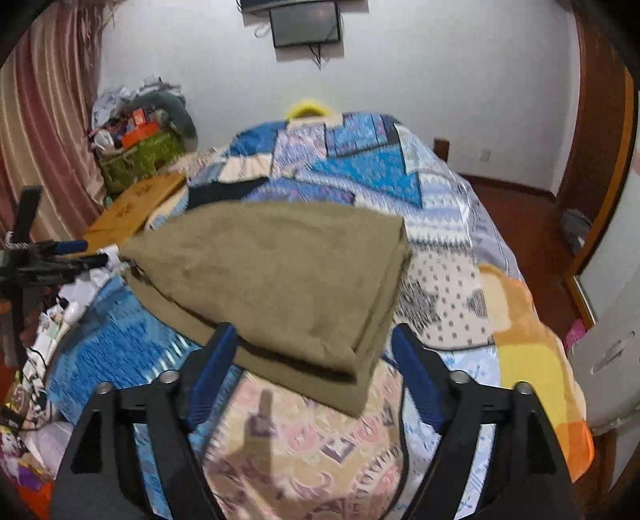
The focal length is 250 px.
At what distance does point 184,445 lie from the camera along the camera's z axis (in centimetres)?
4.4

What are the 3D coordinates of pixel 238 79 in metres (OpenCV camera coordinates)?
(-0.494, -1.219, 1.229)

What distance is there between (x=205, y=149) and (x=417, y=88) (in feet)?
5.148

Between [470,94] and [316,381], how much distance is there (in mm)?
1814

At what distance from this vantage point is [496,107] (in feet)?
3.508

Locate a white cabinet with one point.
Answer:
(612,332)

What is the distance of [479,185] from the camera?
5.037 feet

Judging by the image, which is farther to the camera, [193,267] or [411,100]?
[411,100]

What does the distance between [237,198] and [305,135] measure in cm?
35.1

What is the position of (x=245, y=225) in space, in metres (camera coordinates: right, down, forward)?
(-0.084, -0.050, 0.297)

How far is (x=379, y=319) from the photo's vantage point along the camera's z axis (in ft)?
0.736

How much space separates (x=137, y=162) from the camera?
48.62 inches

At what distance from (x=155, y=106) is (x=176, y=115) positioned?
7.02 inches

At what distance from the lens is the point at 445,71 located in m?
1.014

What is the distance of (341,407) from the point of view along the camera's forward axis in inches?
5.89

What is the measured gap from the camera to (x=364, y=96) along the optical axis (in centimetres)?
125.8

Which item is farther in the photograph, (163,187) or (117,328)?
(163,187)

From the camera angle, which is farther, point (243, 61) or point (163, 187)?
point (243, 61)
